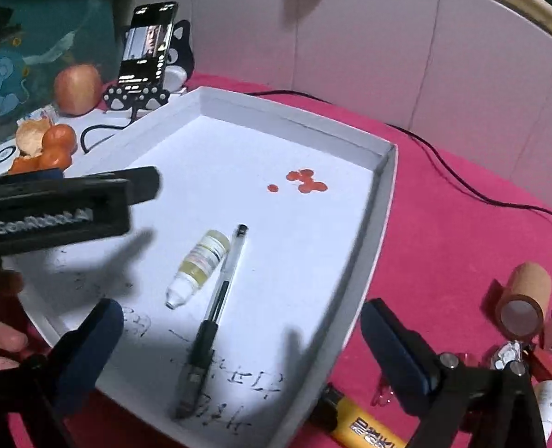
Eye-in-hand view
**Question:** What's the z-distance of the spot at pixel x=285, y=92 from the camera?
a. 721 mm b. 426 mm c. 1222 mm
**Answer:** b

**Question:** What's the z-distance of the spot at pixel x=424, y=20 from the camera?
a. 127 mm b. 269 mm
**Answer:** b

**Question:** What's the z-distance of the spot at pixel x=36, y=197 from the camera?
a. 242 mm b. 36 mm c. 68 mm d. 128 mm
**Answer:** c

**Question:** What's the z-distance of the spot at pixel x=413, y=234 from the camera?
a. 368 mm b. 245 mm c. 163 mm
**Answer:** b

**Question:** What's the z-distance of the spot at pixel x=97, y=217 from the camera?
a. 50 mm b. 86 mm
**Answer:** b

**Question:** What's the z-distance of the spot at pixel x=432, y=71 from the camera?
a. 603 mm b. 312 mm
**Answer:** b

